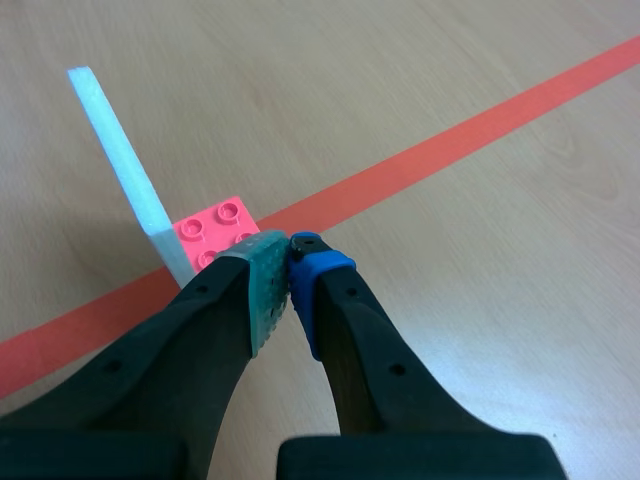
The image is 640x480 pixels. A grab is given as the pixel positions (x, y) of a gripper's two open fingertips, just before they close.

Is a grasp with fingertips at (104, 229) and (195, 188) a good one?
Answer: Yes

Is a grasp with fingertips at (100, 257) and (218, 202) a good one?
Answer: Yes

